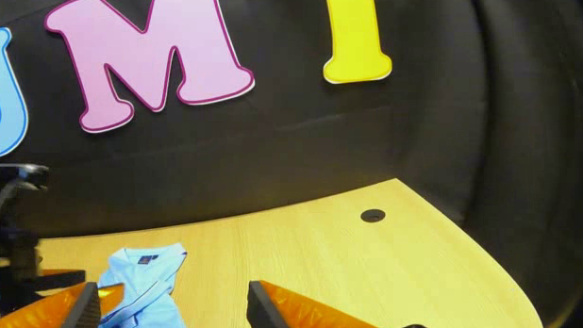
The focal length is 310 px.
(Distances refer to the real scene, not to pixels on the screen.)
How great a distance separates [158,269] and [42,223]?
14.78 inches

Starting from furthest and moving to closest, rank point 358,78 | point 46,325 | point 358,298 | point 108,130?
1. point 358,78
2. point 108,130
3. point 358,298
4. point 46,325

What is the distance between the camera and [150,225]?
2.126 ft

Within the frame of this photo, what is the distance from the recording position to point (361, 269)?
47.0 cm

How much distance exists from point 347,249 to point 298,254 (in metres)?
0.09

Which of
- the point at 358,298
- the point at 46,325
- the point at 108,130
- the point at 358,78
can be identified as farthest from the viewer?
the point at 358,78

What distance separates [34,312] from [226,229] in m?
0.57

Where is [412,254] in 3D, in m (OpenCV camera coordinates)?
(0.225, 0.169, 0.476)

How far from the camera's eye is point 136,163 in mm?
559

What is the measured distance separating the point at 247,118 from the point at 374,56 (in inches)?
12.34

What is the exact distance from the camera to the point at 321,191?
721 mm

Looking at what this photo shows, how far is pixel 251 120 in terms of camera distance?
1.929 ft

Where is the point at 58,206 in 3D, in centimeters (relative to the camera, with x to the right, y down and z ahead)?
(-53.9, 12.7, 55.2)

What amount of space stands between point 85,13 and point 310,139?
21.04 inches

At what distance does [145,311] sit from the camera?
395mm

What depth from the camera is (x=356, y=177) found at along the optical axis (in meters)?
0.73

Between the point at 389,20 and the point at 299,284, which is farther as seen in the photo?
the point at 389,20

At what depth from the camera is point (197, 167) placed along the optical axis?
604 mm

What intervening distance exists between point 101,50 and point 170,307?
20.94 inches

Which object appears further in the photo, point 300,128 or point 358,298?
point 300,128

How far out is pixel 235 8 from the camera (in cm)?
48.1

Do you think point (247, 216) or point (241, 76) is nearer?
point (241, 76)

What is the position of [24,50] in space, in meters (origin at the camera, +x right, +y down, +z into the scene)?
(-0.486, -0.260, 0.369)
